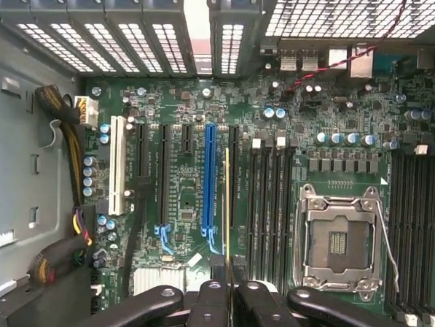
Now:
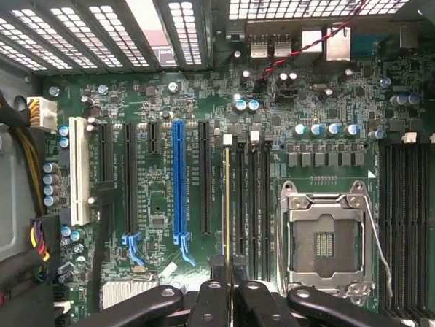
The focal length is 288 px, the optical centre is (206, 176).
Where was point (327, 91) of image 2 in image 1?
[348, 104]
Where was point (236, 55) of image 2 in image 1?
[267, 67]
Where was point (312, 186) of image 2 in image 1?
[329, 189]
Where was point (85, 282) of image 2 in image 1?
[116, 267]
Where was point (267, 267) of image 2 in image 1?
[285, 261]
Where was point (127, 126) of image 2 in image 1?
[163, 127]
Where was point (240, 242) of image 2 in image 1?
[262, 237]
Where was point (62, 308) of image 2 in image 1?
[95, 290]
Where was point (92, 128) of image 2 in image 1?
[132, 127]
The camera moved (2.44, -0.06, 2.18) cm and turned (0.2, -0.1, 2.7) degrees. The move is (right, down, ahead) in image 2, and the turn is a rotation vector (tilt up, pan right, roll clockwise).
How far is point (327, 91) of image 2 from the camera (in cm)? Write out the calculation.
In image 1: (348, 104)
Lens distortion: small
Without the rotation = (348, 104) rotated by (-0.2, 0.1, -2.7) degrees = (345, 98)
Shift in x = 345 - 327 = 18 px
Pixels from centre = 345 - 206 = 139 px
Depth = (focal length * move right - pixels from centre * move ahead) / shift = (288 * 2.44 - 139 * 2.18) / 18 = (702.72 - 303.02) / 18 = 399.7 / 18 = 22.2 cm
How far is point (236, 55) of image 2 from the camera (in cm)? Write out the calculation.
In image 1: (267, 67)
Lens distortion: small
Without the rotation = (267, 67) rotated by (-0.2, 0.1, -2.7) degrees = (262, 65)
Shift in x = 262 - 236 = 26 px
Pixels from centre = 262 - 206 = 56 px
Depth = (focal length * move right - pixels from centre * move ahead) / shift = (288 * 2.44 - 56 * 2.18) / 26 = (702.72 - 122.08) / 26 = 580.64 / 26 = 22.3 cm
